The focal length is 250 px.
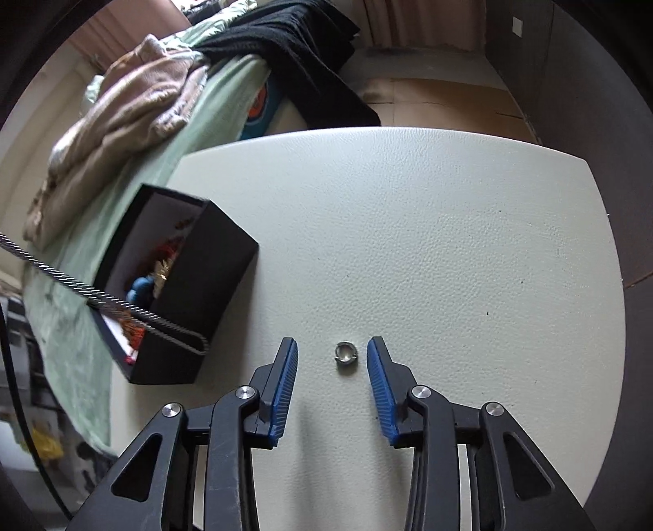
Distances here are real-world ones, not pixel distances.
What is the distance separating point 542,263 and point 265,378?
0.165 meters

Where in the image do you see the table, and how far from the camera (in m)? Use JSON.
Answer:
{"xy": [449, 225], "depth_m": 0.139}

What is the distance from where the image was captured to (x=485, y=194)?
13.7cm

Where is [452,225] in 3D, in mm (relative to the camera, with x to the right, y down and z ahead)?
(75, -34, 138)

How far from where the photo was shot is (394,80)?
821mm

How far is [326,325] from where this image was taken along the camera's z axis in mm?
142

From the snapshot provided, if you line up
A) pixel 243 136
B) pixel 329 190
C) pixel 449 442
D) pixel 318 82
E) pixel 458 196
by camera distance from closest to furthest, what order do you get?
pixel 449 442 → pixel 458 196 → pixel 329 190 → pixel 243 136 → pixel 318 82

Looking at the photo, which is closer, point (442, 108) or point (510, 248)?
point (510, 248)

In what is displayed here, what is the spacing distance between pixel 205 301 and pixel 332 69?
983 millimetres

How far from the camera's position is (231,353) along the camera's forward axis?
0.152 metres

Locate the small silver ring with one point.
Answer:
(346, 356)

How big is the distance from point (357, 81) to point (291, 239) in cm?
112.9

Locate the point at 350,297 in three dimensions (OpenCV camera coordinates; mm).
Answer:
(12, 9, 143)

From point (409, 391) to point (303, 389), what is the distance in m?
0.074

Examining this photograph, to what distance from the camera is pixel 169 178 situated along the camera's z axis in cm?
25.3

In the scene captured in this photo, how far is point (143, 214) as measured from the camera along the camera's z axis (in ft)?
0.530

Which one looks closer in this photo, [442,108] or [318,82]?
[318,82]

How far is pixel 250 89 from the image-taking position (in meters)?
0.364

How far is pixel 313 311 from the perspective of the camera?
0.147m
